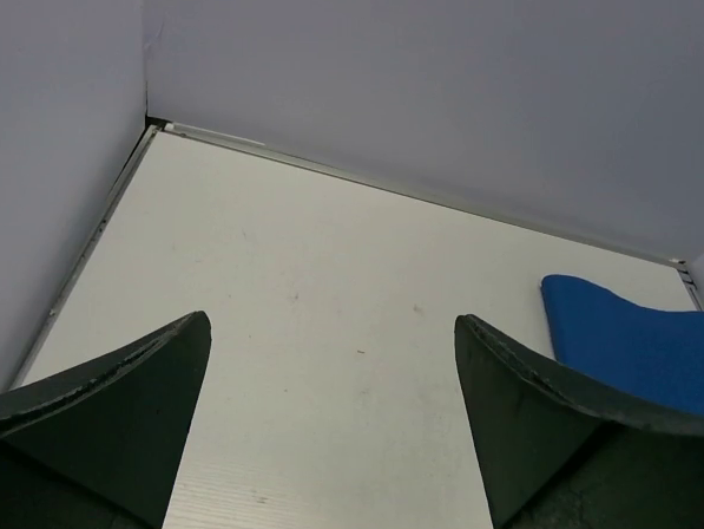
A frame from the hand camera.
### the camera and the spot at (x=177, y=403) less than 16 cm apart?
A: Yes B: No
A: Yes

### How far off is the spot at (x=431, y=152) from whoever took this picture?
A: 136.0 cm B: 88.0 cm C: 325.1 cm D: 210.3 cm
B: 88.0 cm

### Estimate how far from the lens the spot at (x=86, y=177) is.
A: 31.9 cm B: 66.0 cm
B: 66.0 cm

### Please compute the straight-line distance between the spot at (x=258, y=174) and the spot at (x=431, y=152).
A: 20.4 cm B: 12.8 cm C: 51.5 cm D: 32.4 cm
D: 32.4 cm

### Can you tell how far the spot at (x=307, y=116) is from the camera?
A: 122.4 cm B: 83.5 cm
B: 83.5 cm

### Need the closer of the spot at (x=580, y=18) and the spot at (x=258, y=174) to the camera.
A: the spot at (x=258, y=174) B: the spot at (x=580, y=18)
B: the spot at (x=580, y=18)

